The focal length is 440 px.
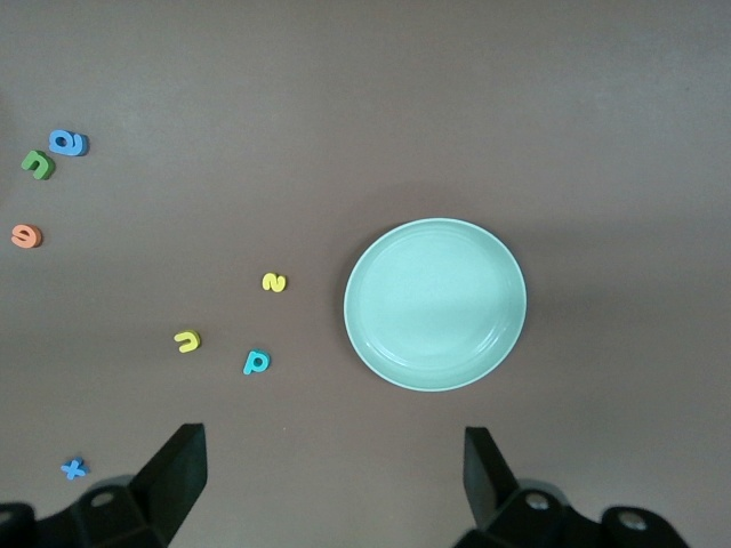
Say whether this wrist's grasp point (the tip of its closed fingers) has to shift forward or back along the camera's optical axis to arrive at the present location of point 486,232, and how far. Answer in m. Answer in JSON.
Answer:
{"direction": "forward", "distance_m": 0.301}

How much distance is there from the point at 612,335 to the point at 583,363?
0.157 ft

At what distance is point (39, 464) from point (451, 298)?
557 millimetres

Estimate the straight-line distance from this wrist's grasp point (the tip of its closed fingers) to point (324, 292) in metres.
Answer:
0.342

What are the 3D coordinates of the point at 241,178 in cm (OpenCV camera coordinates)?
(-13.5, -10.3, 46.9)

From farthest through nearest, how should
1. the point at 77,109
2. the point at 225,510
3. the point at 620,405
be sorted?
the point at 225,510
the point at 620,405
the point at 77,109

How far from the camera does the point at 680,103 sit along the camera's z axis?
45.3 centimetres

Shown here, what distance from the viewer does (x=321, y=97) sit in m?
0.450

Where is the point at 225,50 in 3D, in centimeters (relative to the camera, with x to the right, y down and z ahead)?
(-14.3, -22.5, 43.9)

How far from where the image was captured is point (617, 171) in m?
0.470

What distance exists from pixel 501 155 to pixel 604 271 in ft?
0.585

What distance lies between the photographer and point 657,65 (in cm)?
44.4

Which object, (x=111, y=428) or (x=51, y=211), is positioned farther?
(x=111, y=428)

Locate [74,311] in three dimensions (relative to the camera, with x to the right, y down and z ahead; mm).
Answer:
(-338, 41, 505)

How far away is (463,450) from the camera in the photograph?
0.554 meters

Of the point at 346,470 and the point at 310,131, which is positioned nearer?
the point at 310,131

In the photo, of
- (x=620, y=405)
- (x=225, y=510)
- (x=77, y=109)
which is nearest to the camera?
(x=77, y=109)

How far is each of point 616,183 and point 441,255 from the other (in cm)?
20.3

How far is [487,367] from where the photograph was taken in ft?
1.651

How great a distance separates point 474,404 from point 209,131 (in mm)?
433

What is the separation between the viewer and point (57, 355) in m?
0.519

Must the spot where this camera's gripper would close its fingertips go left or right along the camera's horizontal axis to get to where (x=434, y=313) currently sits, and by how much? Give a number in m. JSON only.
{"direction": "right", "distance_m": 0.086}

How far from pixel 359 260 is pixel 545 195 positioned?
21.3 centimetres

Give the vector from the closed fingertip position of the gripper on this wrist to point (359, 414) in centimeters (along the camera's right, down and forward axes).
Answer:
(0.0, 11.1, 37.7)

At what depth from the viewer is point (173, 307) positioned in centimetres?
50.5

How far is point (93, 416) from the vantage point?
53.9 centimetres

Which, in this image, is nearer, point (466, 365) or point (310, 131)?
point (310, 131)
